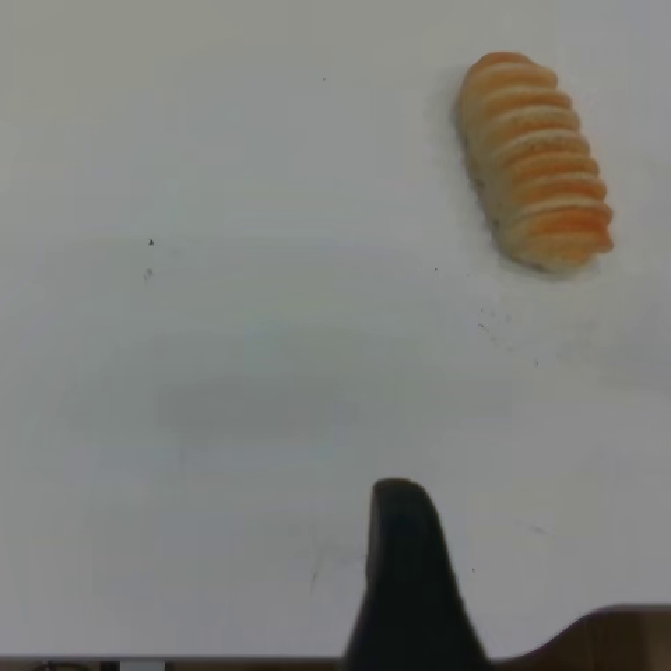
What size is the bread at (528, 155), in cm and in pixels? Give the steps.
True size ~ 13.2 cm
Edge pixels: (487, 54), (574, 268)
Size in pixels = sqrt((574 - 487)**2 + (268 - 54)**2) = 231 px
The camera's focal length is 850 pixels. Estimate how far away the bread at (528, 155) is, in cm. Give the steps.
Distance from the camera = focal length * true size / size in pixels = 850 * 13.2 / 231 = 48.6 cm
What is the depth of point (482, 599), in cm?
37.1
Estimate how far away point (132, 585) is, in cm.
37.9
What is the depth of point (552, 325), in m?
0.44
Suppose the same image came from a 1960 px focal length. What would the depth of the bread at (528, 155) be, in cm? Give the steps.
Distance from the camera = focal length * true size / size in pixels = 1960 * 13.2 / 231 = 112.0 cm
